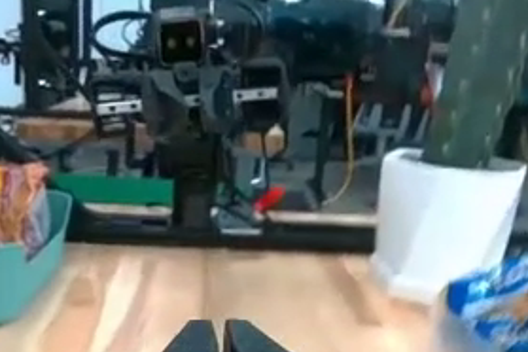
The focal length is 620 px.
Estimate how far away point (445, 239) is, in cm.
58.9
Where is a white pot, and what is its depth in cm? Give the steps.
Position in the image: (447, 207)
Edge pixels: (377, 221), (508, 236)
Size in pixels = sqrt((508 - 377)^2 + (236 - 221)^2) = 132 px
Actual size ≈ 12.5 cm
Depth = focal length * actual size / size in pixels = 620 * 12.5 / 132 = 58.7 cm
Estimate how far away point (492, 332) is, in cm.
42.5
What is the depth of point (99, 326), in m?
0.550
